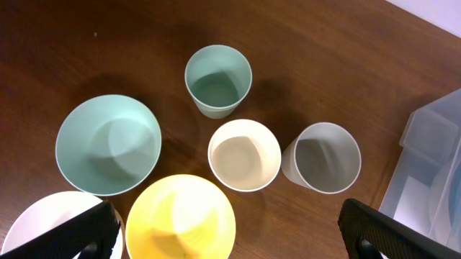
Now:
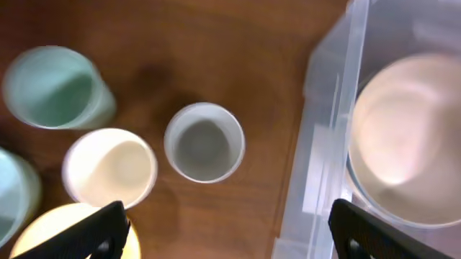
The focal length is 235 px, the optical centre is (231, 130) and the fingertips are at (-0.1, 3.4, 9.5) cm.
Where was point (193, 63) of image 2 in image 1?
[307, 89]
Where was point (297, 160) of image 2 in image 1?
[384, 202]
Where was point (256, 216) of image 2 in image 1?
[333, 245]
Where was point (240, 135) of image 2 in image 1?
[359, 162]
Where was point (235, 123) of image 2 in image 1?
[354, 148]
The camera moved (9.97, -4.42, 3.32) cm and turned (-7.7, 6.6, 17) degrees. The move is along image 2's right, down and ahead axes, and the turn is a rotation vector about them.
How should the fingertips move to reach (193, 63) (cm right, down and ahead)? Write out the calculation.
Same point in image 1: (307, 89)
Lens distortion: small
Corrected for the turn = (307, 89) rotated by (7.7, -6.6, -17) degrees = (261, 40)
Parallax in x = 261 - 193 = 68 px
Pixels from centre = 261 - 231 = 30 px
Depth = (focal length · move right - pixels from centre · move ahead) / parallax = (235 · 9.97 - 30 · 3.32) / 68 = (2342.95 - 99.6) / 68 = 2243.35 / 68 = 33.0 cm
Right of the camera = (x - centre x) · depth / focal length = (193 - 231) · 33.0 / 235 = -5.3 cm
Down from the camera = (y - centre y) · depth / focal length = (63 - 130) · 33.0 / 235 = -9.4 cm
Offset = (right, down, depth) - fingertips = (-5.3, -9.4, 33.0) - (-0.1, 3.4, 9.5) = (-5.2, -12.8, 23.5) cm
Would the fingertips close on that exact spot? no
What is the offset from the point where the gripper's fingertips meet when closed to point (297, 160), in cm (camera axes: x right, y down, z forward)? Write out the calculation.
Same point in image 1: (384, 202)
Lens distortion: small
Corrected for the turn = (384, 202) rotated by (7.7, -6.6, -17) degrees = (354, 126)
Parallax in x = 354 - 297 = 57 px
Pixels from centre = 354 - 231 = 123 px
Depth = (focal length · move right - pixels from centre · move ahead) / parallax = (235 · 9.97 - 123 · 3.32) / 57 = (2342.95 - 408.36) / 57 = 1934.59 / 57 = 33.9 cm
Right of the camera = (x - centre x) · depth / focal length = (297 - 231) · 33.9 / 235 = 9.5 cm
Down from the camera = (y - centre y) · depth / focal length = (160 - 130) · 33.9 / 235 = 4.3 cm
Offset = (right, down, depth) - fingertips = (9.5, 4.3, 33.9) - (-0.1, 3.4, 9.5) = (9.6, 0.9, 24.4) cm
Would the fingertips close on that exact spot? no
